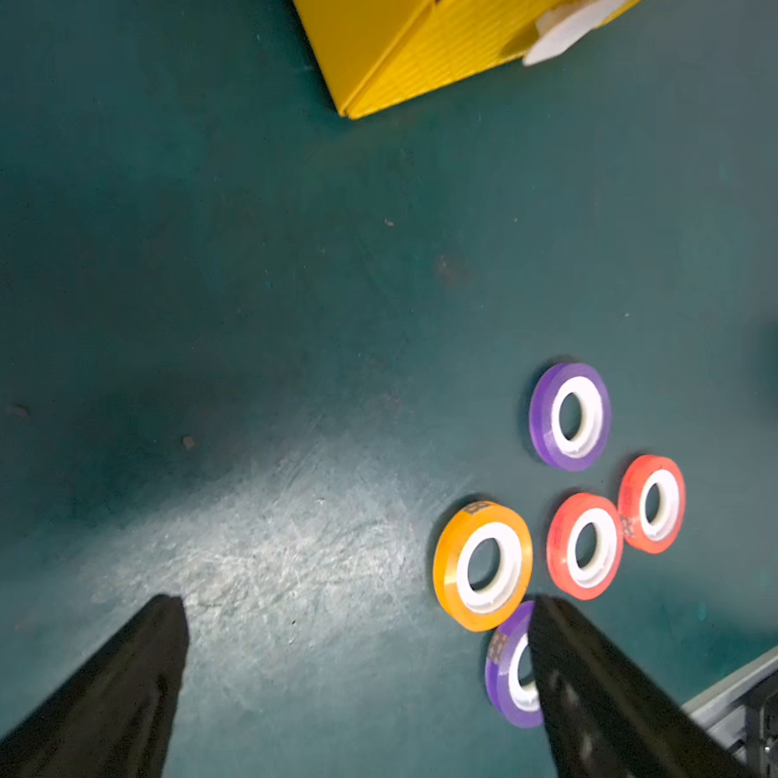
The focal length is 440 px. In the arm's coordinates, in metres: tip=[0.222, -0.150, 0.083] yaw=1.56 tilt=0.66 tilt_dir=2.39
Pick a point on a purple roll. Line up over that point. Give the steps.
Purple roll: pixel (506, 667)
Going straight down, the gripper lands at: (272, 524)
Offset right in the image ≈ 0.111 m
Offset up in the image ≈ -0.079 m
Image right, in the arm's axes = (cos(yaw), sin(yaw)) = (cos(1.56), sin(1.56)) = (0.011, 1.000)
Image up, in the arm's axes = (-sin(yaw), cos(yaw)) = (-1.000, 0.011)
Move = offset right × image right + offset up × image up = 0.111 × (0.011, 1.000) + (-0.079) × (-1.000, 0.011) = (0.080, 0.110) m
Target = tip + move = (0.222, -0.150) + (0.080, 0.110) = (0.302, -0.040) m
Distance to move = √(0.080² + 0.110²) = 0.136 m
Already lined up (within 0.02 m)? 0.136 ≥ 0.02, so no
